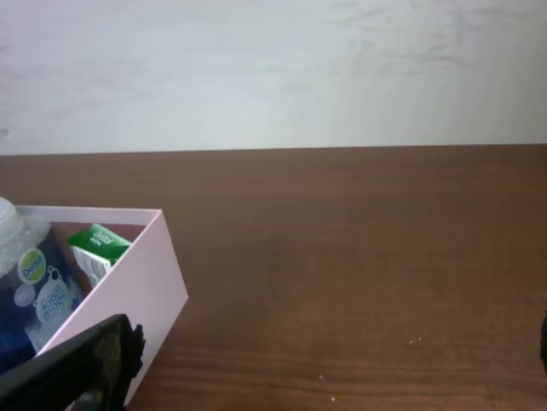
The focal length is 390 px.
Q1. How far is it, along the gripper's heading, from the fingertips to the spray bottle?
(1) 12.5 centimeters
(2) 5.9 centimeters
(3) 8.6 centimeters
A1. (1)

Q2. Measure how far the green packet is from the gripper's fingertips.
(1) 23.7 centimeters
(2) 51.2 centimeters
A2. (1)

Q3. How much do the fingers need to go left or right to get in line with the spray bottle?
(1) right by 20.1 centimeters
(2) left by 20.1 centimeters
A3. (2)

